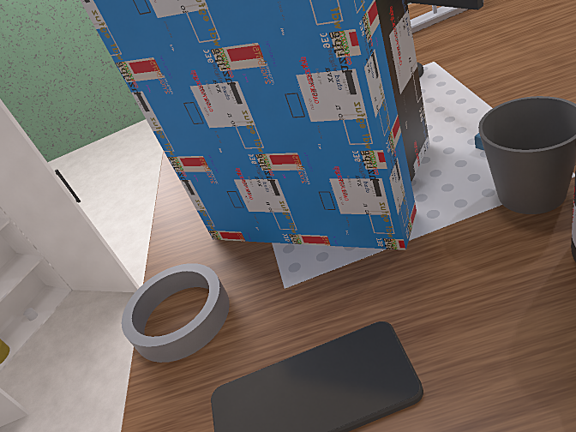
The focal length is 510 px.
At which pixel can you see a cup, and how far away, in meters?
(536, 169), 0.406 meters

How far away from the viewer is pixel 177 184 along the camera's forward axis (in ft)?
2.231

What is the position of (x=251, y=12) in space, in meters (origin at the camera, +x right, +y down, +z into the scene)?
(-0.025, -0.142, 0.357)

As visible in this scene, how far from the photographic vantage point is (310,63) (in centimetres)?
36.6

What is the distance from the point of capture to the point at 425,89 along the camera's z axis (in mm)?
670

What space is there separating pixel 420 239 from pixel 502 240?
72mm

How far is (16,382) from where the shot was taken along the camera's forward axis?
1.844 meters

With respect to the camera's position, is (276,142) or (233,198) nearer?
(276,142)

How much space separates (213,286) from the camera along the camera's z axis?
0.472m

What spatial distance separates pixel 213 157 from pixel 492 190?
0.269 m

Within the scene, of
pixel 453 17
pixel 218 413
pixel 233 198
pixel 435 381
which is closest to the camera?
pixel 435 381

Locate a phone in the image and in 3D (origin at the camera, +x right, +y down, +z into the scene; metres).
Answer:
(323, 387), at (0.026, 0.127, 0.376)

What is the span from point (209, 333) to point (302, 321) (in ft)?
0.272

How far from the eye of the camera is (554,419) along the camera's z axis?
1.037 feet

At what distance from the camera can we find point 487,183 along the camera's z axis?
0.498m

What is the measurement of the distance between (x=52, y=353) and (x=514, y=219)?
186.3cm

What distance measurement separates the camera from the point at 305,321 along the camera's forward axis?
43.9 cm

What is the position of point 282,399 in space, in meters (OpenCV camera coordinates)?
(-0.004, 0.136, 0.380)
